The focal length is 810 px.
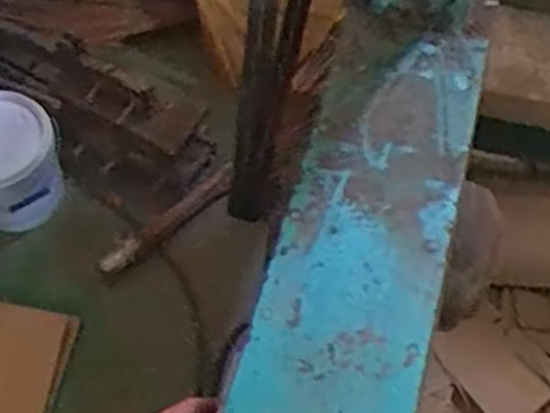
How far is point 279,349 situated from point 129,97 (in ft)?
2.71

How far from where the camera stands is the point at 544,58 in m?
1.69

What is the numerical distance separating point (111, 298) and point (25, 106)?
397 mm

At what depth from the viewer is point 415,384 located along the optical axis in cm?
70.6

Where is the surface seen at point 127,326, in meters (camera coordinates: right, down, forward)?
(-0.288, 0.233, 1.568)

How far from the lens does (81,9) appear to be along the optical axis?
1590 mm

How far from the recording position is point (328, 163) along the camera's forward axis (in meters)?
0.81

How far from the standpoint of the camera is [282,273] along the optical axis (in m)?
0.75

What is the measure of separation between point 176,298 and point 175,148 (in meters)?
0.30

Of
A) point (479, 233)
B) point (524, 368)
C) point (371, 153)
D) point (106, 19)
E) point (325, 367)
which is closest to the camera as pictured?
point (325, 367)

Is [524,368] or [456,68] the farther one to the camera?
[524,368]

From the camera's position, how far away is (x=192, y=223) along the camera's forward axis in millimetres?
1528

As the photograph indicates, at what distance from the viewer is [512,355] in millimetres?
1337

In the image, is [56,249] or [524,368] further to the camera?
[56,249]

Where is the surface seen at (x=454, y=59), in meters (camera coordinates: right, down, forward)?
(0.191, -0.156, 0.874)

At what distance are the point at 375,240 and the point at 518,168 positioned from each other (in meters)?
0.83

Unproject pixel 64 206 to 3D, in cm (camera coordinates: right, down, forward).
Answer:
(-38.6, 0.0, 147.1)

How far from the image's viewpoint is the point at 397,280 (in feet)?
2.48

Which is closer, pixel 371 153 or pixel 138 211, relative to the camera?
pixel 371 153

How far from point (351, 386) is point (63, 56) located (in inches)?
35.57

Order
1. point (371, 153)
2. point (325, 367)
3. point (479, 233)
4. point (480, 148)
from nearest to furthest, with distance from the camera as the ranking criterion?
point (325, 367) < point (371, 153) < point (479, 233) < point (480, 148)

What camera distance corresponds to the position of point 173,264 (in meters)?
1.55

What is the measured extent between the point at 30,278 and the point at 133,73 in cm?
42.5
